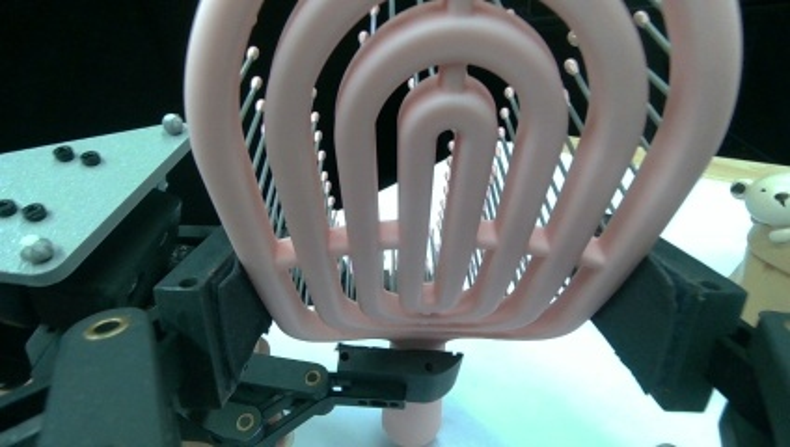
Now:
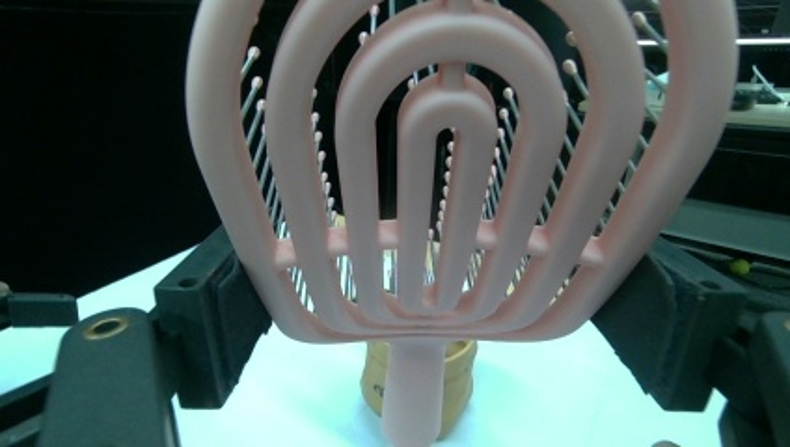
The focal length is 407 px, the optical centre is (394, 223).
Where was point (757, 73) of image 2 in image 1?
out of view
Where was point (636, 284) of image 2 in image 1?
on the gripper
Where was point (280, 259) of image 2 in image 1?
moved
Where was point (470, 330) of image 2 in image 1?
moved
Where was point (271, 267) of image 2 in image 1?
moved
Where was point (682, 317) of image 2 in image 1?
on the gripper
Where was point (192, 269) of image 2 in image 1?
on the gripper
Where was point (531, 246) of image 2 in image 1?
moved
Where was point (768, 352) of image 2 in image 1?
on the gripper
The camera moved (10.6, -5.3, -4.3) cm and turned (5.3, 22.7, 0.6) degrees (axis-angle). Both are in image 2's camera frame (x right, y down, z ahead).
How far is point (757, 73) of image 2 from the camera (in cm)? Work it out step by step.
Match in image 1: out of view, so can't triangulate
Depth by eye ~ 118.2 cm
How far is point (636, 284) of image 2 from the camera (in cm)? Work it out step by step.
Match in image 1: it moves with the camera, so can't triangulate
Depth by eye ~ 7.9 cm
